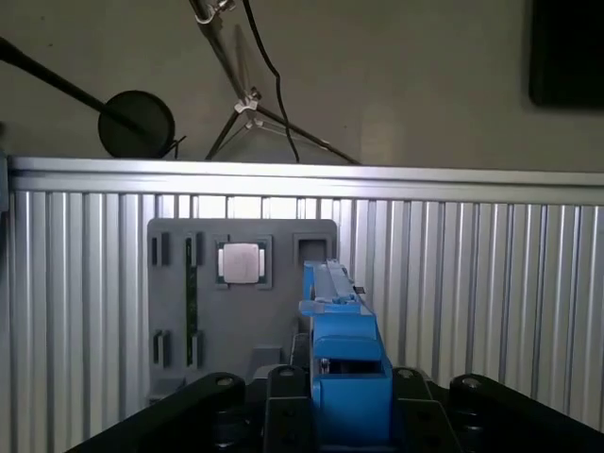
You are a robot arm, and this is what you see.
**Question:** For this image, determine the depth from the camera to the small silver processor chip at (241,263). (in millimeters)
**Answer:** 395

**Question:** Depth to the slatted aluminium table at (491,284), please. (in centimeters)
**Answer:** 42.7

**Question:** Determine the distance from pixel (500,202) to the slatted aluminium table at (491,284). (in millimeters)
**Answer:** 95

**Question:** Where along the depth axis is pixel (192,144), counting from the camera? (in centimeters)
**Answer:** 117.6

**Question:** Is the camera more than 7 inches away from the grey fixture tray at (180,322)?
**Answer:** Yes.

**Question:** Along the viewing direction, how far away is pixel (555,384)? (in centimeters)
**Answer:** 42.8

